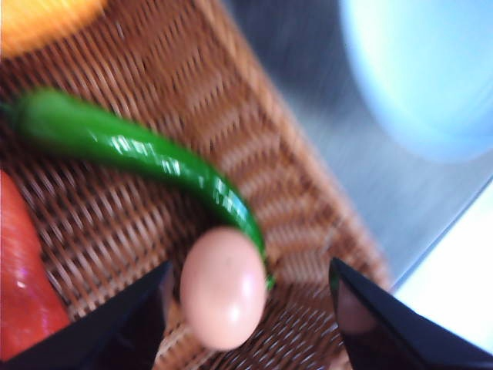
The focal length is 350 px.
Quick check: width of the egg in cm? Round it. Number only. 4
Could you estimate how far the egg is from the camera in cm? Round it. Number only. 17
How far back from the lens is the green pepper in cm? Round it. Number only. 17
